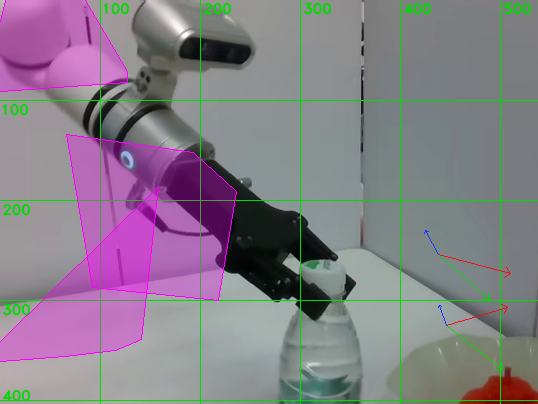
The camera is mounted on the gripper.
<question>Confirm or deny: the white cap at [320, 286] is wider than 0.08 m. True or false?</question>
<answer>False.</answer>
